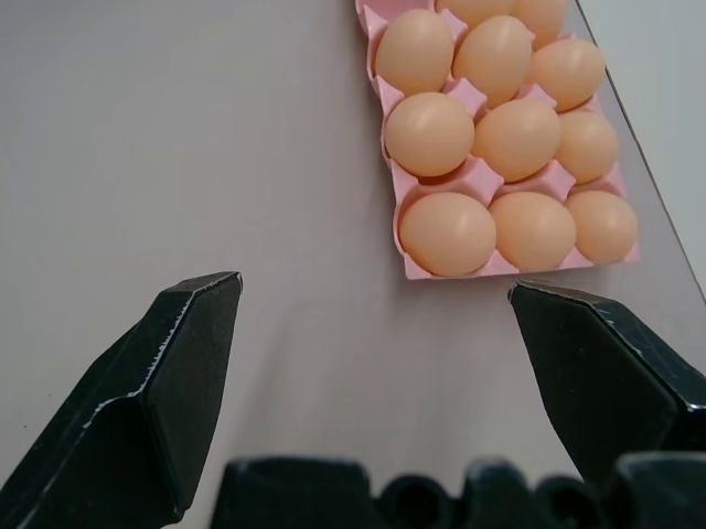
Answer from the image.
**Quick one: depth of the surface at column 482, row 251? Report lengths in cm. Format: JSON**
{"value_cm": 19.4}

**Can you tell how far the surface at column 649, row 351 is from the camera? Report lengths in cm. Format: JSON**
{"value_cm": 6.4}

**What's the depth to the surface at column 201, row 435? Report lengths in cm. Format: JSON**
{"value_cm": 7.5}

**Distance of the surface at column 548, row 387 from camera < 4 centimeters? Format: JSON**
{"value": false}

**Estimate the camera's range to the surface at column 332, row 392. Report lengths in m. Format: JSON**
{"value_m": 0.190}

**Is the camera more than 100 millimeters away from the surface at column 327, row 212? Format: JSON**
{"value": true}

